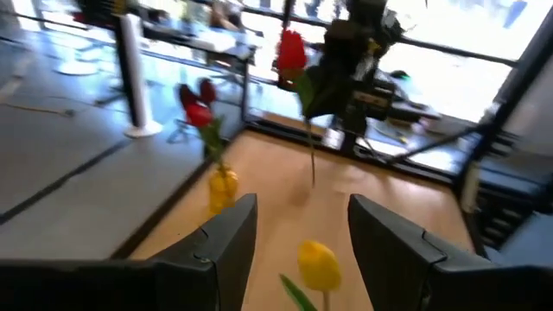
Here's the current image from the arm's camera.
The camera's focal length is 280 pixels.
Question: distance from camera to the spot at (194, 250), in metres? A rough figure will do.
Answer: 0.06 m

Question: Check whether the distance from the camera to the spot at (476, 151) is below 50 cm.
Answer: No

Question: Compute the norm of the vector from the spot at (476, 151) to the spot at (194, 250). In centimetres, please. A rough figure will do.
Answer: 94 cm

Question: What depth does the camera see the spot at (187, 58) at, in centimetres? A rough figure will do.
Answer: 353 cm

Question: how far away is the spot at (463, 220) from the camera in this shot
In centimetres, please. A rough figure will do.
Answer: 76 cm

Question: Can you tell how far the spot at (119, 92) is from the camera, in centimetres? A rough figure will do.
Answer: 275 cm

